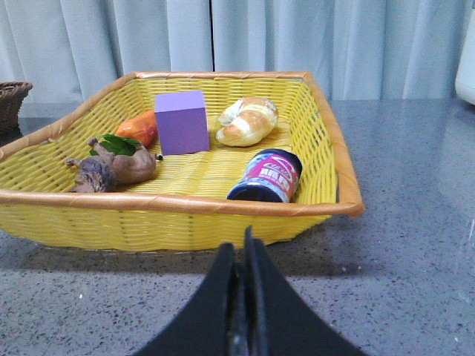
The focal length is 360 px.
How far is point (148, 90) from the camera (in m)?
0.57
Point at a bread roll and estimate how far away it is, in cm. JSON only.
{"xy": [249, 119], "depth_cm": 45.0}
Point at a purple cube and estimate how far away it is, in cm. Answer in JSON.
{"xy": [180, 111], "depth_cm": 42.9}
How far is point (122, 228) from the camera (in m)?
0.24
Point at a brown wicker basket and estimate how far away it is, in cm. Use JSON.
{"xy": [13, 92], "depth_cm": 56.0}
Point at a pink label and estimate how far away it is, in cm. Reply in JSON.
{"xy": [274, 168], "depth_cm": 29.6}
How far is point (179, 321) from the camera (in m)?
0.07
